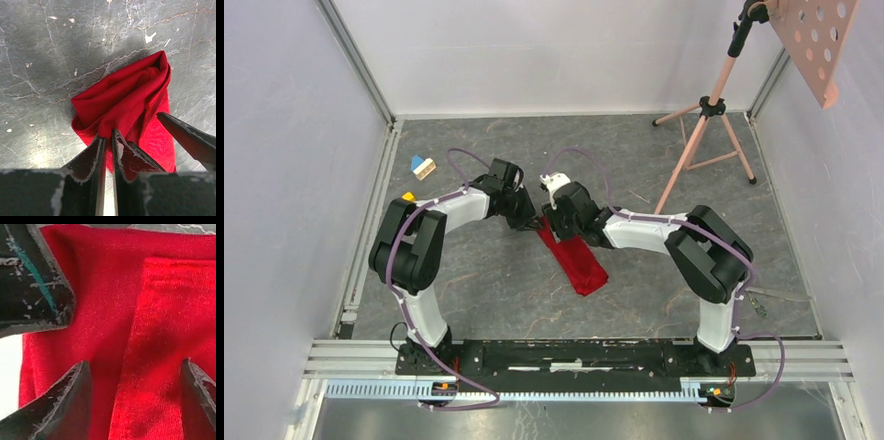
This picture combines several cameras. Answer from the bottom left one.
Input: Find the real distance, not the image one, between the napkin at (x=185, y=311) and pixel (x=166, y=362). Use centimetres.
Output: Roughly 2.2 cm.
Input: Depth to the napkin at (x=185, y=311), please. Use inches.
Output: Roughly 6.3 in.
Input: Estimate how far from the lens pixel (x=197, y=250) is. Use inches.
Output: Roughly 6.3 in.
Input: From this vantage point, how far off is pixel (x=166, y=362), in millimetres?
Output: Roughly 164 mm.
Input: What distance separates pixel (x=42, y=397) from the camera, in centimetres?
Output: Roughly 11.0 cm.
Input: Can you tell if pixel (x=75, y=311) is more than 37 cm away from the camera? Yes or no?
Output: No.
